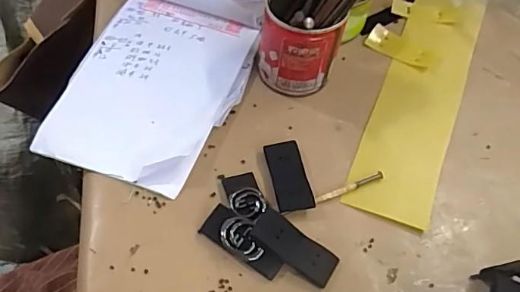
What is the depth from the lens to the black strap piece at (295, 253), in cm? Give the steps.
Opposite edges: (256, 219), (331, 275)
Actual span across the view: about 6.4 cm
Span in the image = sqrt((331 - 256)^2 + (275 - 219)^2) = 94 px
Focal length: about 460 px
Depth = focal length * actual span / span in the image = 460 * 6.4 / 94 = 31.3 cm
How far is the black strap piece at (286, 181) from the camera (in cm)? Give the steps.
Opposite edges: (280, 142), (298, 210)
Actual span across the view: about 5.4 cm
Span in the image = sqrt((298 - 280)^2 + (210 - 142)^2) = 70 px
Depth = focal length * actual span / span in the image = 460 * 5.4 / 70 = 35.5 cm
